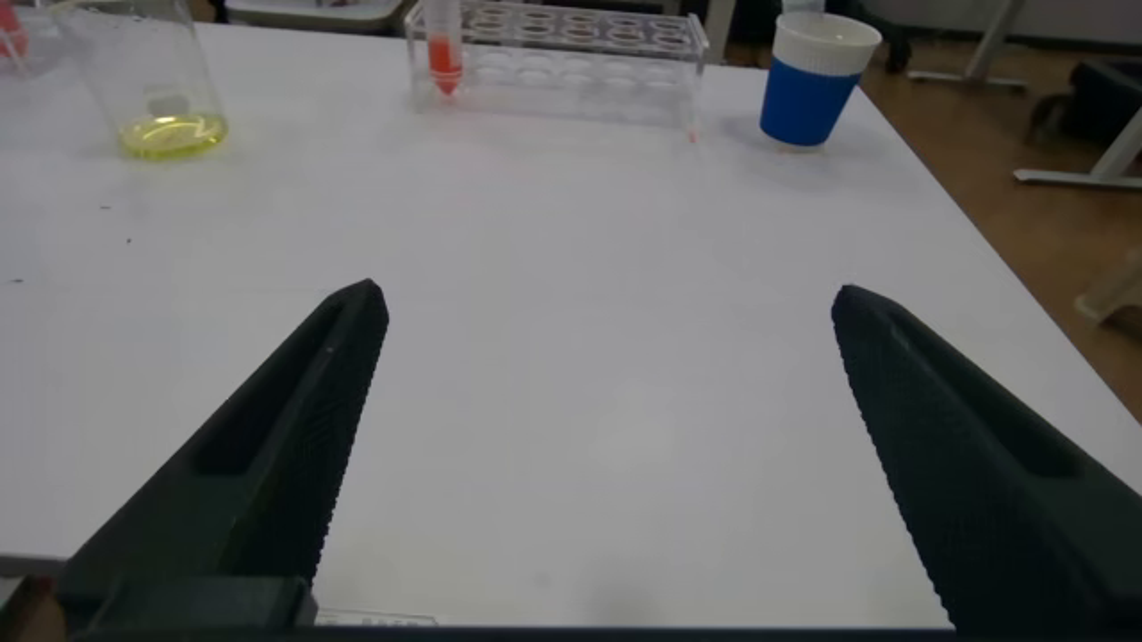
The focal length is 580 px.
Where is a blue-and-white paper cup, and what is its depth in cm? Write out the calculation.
Position in the image: (827, 43)
Edge pixels: (770, 72), (853, 86)
Size in the image = √((853 − 770)² + (86 − 72)²) = 84 px
Physical size ≈ 6.2 cm
Distance from the camera = focal length × physical size / size in the image = 580 × 6.2 / 84 = 42.8 cm
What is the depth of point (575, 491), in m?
0.25
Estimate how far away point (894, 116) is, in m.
2.35
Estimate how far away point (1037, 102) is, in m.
2.46
